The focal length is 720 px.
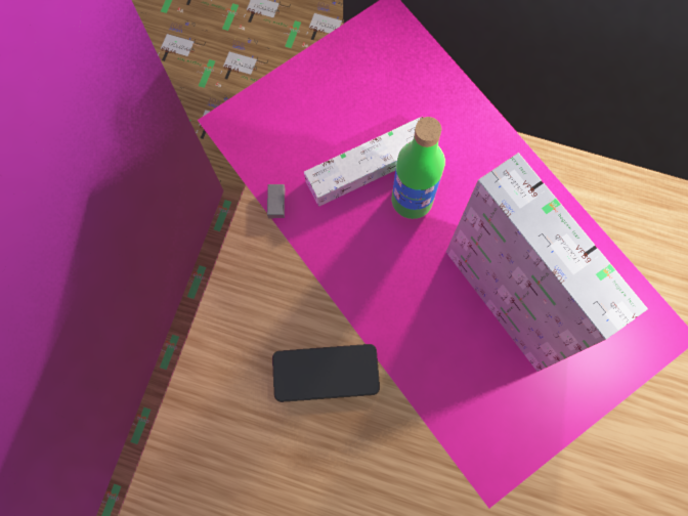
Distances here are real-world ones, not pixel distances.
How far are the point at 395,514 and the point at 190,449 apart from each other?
280mm

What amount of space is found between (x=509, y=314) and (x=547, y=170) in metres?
0.247

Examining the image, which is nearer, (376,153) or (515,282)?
(515,282)

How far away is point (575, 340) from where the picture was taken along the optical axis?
78.1 cm

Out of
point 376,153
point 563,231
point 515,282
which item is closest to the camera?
point 563,231

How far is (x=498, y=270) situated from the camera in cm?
87.1

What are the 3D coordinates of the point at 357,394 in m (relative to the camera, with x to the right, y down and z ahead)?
(0.018, 0.182, 0.961)

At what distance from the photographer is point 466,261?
962mm

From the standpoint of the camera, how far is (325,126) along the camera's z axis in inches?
42.33

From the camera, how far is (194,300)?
1.783 m

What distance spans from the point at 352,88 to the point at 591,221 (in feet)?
1.313

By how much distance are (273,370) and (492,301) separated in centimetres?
30.7

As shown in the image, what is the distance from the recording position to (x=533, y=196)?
0.751 metres

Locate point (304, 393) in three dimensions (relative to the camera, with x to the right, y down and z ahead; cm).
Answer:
(-5.2, 18.1, 96.3)

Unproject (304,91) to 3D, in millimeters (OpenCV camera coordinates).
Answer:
(-59, -251, 1091)

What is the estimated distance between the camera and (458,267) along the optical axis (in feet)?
3.323

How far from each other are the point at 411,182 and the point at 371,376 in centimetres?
26.4

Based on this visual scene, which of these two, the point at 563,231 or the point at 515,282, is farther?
the point at 515,282

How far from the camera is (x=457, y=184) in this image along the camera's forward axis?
104.8 cm

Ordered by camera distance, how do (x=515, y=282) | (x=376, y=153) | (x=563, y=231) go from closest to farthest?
(x=563, y=231) → (x=515, y=282) → (x=376, y=153)

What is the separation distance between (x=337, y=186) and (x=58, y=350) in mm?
566

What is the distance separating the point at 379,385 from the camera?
0.965 meters
